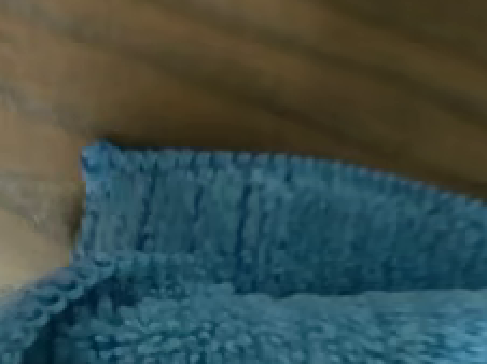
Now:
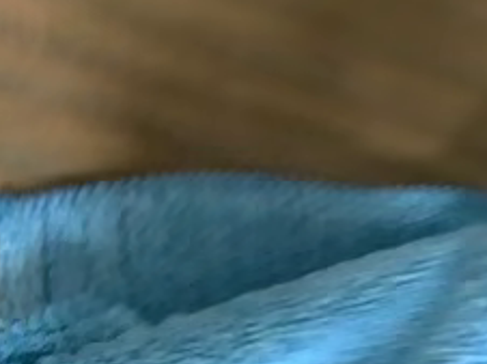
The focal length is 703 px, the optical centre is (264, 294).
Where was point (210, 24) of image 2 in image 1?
out of view
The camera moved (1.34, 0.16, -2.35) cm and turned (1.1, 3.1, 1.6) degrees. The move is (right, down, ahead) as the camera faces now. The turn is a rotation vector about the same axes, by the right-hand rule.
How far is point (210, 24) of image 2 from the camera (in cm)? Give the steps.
Same point in image 1: out of view, so can't triangulate
Depth by eye ≈ 14.1 cm
